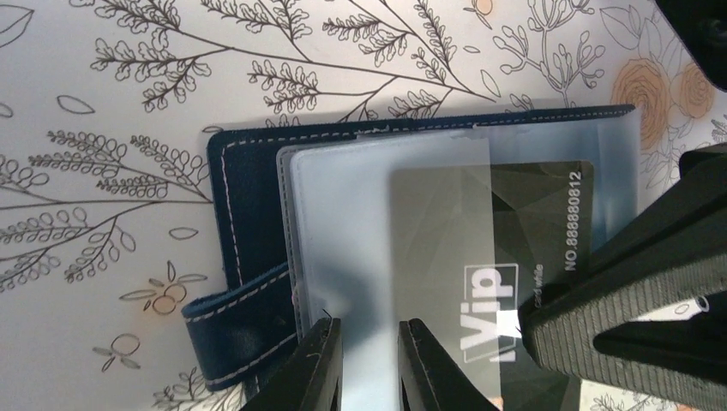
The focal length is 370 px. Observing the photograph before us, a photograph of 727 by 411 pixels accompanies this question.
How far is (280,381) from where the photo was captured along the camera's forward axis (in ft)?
0.203

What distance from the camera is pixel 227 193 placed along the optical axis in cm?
9.4

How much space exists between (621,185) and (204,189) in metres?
0.141

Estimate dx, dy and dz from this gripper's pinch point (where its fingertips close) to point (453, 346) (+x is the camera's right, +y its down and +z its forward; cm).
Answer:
(2.4, 0.7, 1.3)

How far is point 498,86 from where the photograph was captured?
0.127 meters

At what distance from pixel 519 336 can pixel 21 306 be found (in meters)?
0.127

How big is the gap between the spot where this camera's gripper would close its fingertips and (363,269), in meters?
0.018

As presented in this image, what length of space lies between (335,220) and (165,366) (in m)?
0.059

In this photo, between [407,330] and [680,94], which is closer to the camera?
[407,330]

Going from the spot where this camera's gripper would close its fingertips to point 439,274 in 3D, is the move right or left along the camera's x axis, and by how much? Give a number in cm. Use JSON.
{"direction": "right", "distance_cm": 1.9}

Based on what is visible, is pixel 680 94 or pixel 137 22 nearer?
pixel 137 22

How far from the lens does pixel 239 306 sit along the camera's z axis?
3.55 inches

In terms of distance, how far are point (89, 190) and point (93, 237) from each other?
0.011 meters

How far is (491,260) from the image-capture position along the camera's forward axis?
106 millimetres

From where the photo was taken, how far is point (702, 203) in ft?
0.320

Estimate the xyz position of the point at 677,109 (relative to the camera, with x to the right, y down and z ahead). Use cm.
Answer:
(14.2, -4.3, 16.6)

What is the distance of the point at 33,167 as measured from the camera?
0.267 feet

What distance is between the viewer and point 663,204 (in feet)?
0.351

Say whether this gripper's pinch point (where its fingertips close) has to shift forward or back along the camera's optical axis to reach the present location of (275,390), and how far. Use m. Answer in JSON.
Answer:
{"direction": "back", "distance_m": 0.036}

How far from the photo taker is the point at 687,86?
167 millimetres

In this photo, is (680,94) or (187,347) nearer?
(187,347)

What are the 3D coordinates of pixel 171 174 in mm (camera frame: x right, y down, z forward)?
(-48, -8, 92)

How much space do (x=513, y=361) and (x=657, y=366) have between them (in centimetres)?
3.5

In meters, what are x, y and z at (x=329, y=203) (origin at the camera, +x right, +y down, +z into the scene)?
(-0.009, 0.000, 0.093)

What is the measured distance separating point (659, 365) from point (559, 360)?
0.078 ft
